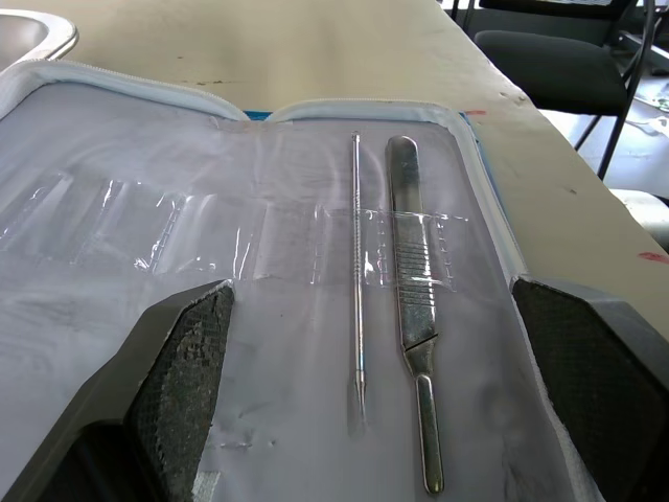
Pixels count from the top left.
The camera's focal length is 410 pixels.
From the lens, the flat scalpel handle located at <411, 303> is about 105 mm away.
The thin probe located at <359, 315> is at a depth of 104 mm.
The z-distance from the camera to the spot at pixel <553, 443> is 80 mm.
From the spot at pixel <86, 301> to the flat scalpel handle located at <411, 303> it is 83 mm.
A string stretched from the spot at pixel <137, 268> to the spot at pixel <430, 203> would measure 90 mm.
The spot at pixel <148, 181> sits 140 mm from the camera.
How much farther the spot at pixel <89, 157> is than the spot at pixel <86, 301> from the camera: 45 mm.
Along the optical axis, the spot at pixel <430, 203> is offset behind the spot at pixel <381, 323> by 31 mm.
